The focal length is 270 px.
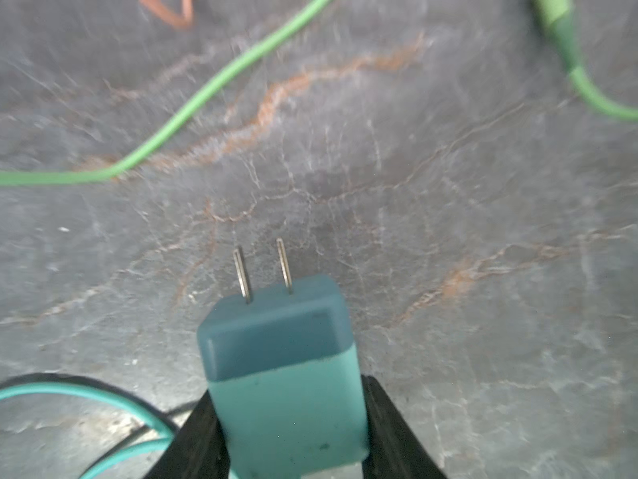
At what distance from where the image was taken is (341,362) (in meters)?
0.07

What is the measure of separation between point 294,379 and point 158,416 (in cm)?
8.5

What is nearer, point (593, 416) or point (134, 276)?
point (134, 276)

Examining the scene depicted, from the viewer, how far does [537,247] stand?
13.4 cm

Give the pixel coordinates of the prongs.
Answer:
(286, 266)

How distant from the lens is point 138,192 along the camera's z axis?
11.0 cm

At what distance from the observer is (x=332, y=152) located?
0.401ft

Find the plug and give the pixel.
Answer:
(274,332)

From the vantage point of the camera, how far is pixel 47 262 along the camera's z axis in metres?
0.10

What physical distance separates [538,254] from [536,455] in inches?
3.36

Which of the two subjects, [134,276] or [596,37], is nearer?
[134,276]

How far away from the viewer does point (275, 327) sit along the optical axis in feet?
0.22

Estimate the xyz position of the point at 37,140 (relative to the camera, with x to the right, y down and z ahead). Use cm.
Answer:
(-12.3, -4.1, 10.4)

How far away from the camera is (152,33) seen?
112 mm

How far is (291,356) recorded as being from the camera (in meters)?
0.07

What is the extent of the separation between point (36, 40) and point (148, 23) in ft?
0.16

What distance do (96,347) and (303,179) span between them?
0.371ft

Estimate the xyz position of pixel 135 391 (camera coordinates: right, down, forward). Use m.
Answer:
(-0.080, 0.062, 0.109)
